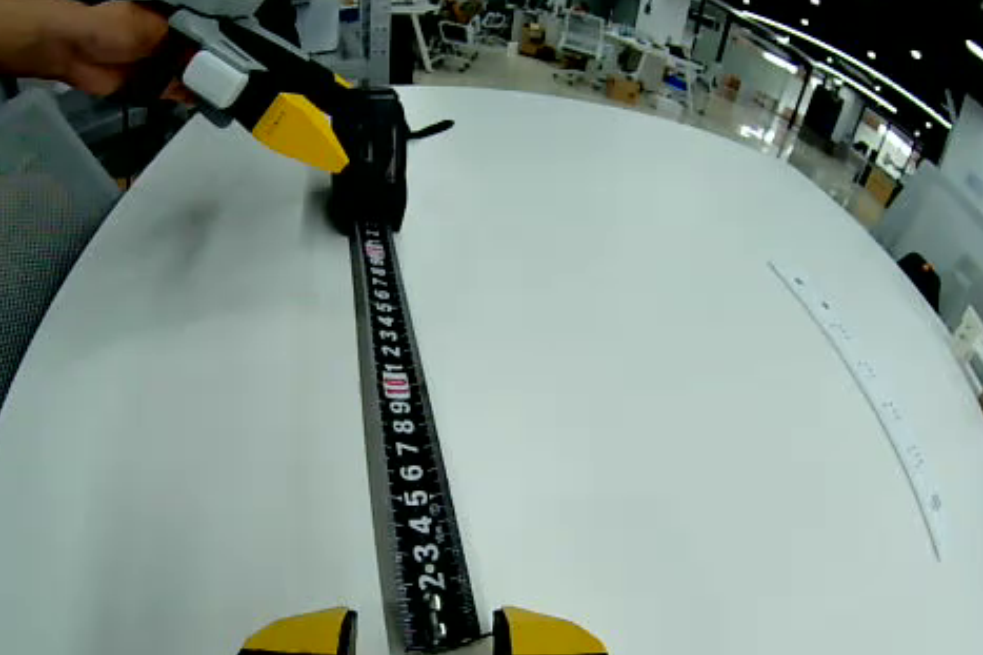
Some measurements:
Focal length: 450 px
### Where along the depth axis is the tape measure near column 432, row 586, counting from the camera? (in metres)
0.129

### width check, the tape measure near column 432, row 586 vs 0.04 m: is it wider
no

